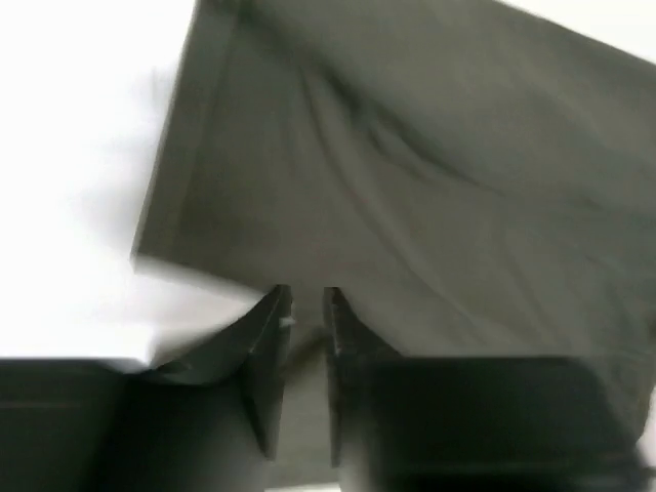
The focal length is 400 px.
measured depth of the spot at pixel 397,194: 23 cm
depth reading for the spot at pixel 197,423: 5 cm
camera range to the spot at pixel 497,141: 23 cm
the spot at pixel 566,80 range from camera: 22 cm
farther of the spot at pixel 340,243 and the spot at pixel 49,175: the spot at pixel 340,243
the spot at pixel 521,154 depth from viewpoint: 23 cm
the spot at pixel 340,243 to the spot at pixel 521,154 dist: 12 cm
